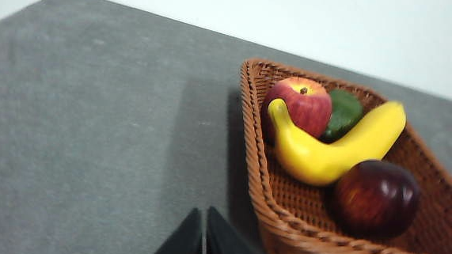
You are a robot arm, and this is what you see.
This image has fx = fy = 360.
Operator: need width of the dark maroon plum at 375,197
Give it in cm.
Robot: 6.8 cm
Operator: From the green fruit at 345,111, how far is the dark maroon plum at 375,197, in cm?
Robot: 14.1 cm
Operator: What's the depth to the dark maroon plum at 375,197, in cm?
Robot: 27.5 cm
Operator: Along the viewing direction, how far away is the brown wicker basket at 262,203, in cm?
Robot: 22.6 cm
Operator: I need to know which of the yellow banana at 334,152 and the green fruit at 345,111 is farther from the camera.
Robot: the green fruit
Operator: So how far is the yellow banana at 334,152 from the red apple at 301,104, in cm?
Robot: 5.5 cm
